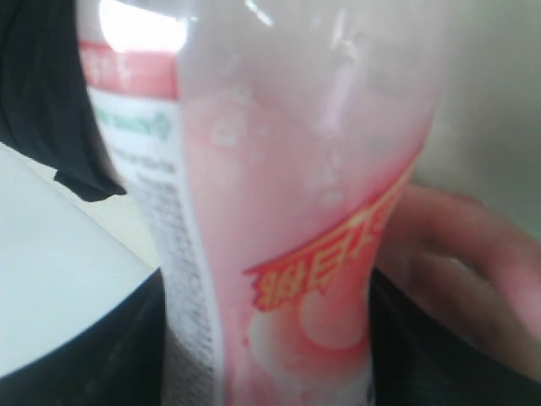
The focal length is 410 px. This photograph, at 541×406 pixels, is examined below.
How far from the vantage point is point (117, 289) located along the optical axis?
17.88 inches

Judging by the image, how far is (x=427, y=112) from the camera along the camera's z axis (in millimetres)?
137

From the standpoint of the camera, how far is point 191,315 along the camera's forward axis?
8.6 centimetres

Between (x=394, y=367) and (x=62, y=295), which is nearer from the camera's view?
(x=394, y=367)

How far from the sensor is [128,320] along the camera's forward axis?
84 mm

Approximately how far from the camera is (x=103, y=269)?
1.522 feet

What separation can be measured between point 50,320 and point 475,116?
436mm

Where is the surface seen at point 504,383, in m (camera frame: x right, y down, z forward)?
(0.036, 0.031, 0.065)

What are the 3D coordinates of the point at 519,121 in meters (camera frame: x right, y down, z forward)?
(0.072, -0.018, 0.121)

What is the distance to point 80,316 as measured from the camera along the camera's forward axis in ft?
1.41

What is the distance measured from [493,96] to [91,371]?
0.12 metres

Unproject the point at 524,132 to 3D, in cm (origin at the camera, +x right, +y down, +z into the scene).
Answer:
(7.4, -1.5, 12.2)

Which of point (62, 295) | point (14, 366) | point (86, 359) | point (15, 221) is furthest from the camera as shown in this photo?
point (15, 221)

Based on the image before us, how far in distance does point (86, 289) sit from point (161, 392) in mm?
396

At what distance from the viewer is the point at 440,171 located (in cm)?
14.8

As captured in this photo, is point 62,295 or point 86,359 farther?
point 62,295

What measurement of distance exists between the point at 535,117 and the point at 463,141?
22 millimetres

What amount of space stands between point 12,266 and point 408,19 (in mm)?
467

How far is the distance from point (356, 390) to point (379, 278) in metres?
0.03

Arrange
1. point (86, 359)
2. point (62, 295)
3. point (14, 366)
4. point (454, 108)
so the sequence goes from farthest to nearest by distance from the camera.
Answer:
point (62, 295), point (14, 366), point (454, 108), point (86, 359)

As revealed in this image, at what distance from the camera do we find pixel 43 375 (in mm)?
64

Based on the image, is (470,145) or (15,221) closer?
(470,145)

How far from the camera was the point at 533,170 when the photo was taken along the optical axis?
12.7 centimetres
